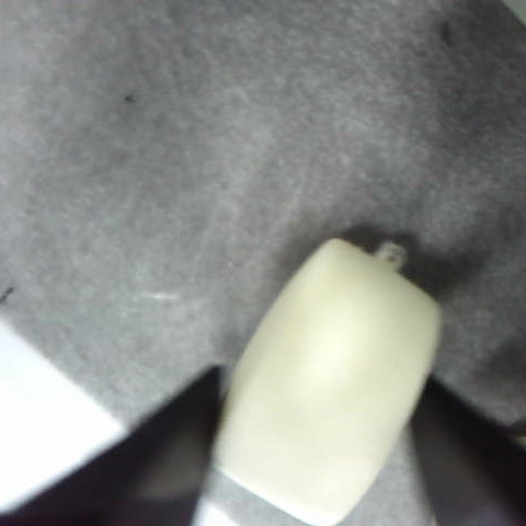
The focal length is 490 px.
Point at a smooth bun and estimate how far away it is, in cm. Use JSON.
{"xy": [331, 378], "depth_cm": 9.4}
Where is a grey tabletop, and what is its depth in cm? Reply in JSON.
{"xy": [171, 166], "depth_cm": 12.8}
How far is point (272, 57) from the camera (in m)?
0.118
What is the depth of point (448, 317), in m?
0.126
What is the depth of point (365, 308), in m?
0.094
